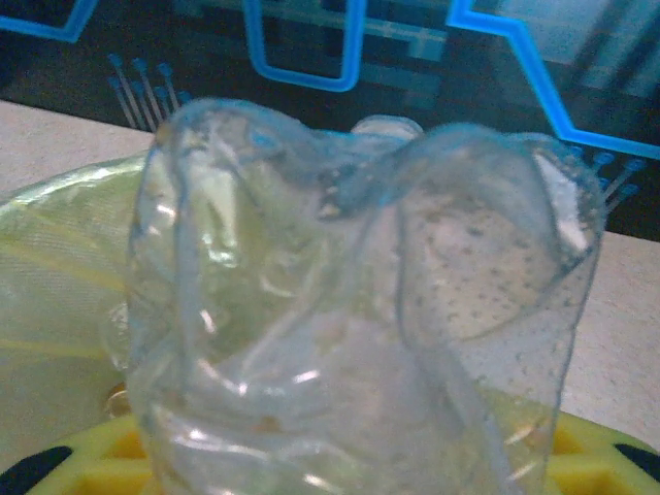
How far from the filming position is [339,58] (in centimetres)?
46.4

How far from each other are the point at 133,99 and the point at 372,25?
0.38 meters

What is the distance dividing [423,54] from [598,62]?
6.79 inches

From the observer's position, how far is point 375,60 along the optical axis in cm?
45.6

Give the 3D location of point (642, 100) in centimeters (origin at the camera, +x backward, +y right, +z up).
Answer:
(-41.8, 32.6, 15.8)

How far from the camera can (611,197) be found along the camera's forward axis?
533mm

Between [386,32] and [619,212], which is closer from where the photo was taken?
[386,32]

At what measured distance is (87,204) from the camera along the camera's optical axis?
25.4 centimetres

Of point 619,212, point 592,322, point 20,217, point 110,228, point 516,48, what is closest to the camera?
point 20,217

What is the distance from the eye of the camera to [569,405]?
17.99 inches

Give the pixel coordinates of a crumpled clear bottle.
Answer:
(351, 309)

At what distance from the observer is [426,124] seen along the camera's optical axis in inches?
20.08

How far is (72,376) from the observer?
12.51 inches

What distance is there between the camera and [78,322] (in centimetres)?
30.0

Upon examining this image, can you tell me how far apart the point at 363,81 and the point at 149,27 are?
0.893ft

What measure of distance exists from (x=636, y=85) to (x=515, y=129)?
0.12 m

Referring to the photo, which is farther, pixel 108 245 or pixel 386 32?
pixel 386 32

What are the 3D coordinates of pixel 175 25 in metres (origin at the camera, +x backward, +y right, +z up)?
(-0.479, -0.186, 0.271)
